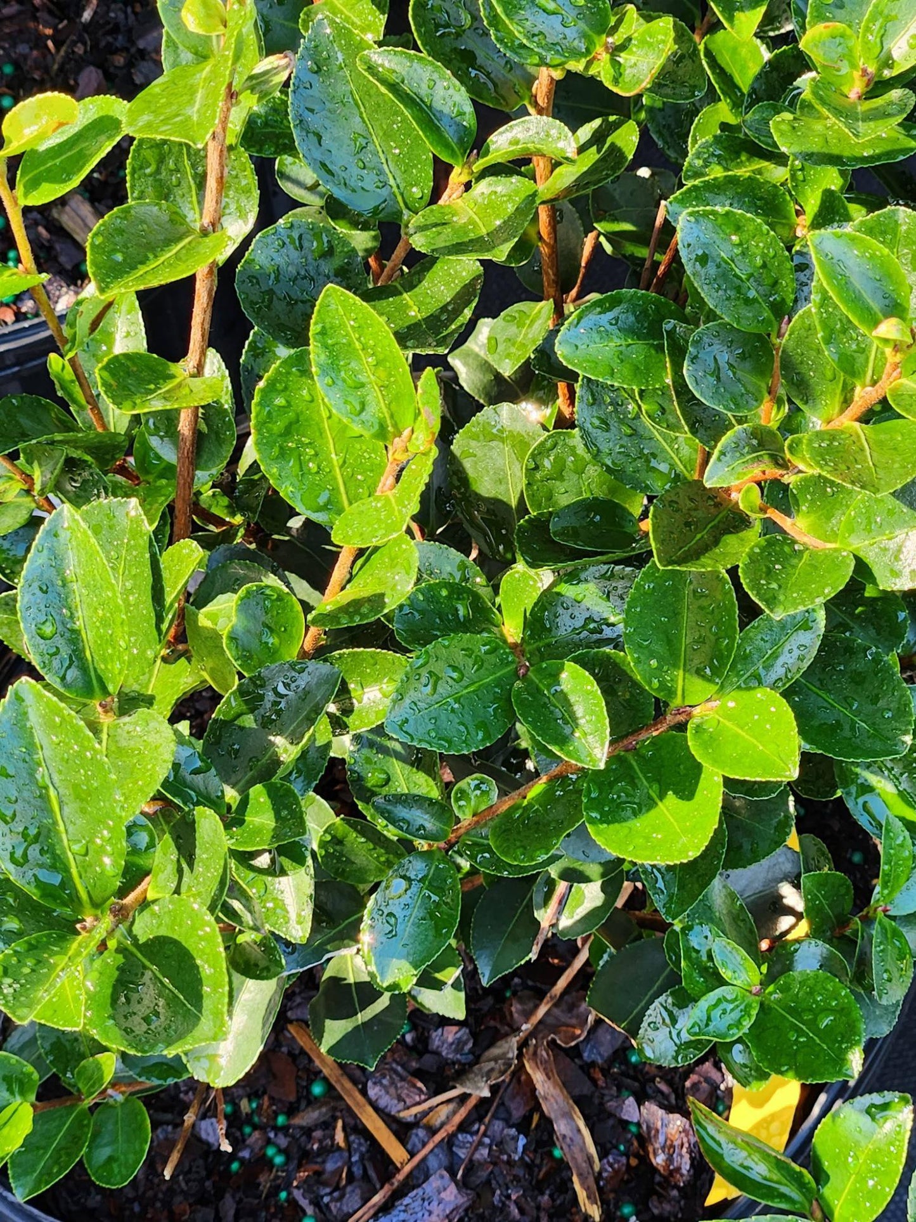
The twig @ x=201, y=319 is roughly 0.6 cm across.
In real life, the green leaf @ x=355, y=127 is about 6.8 cm long.
The green leaf @ x=355, y=127 is roughly 3.4 cm across.
The distance of the green leaf @ x=355, y=127 from the twig @ x=201, y=319 is about 7.6 cm.
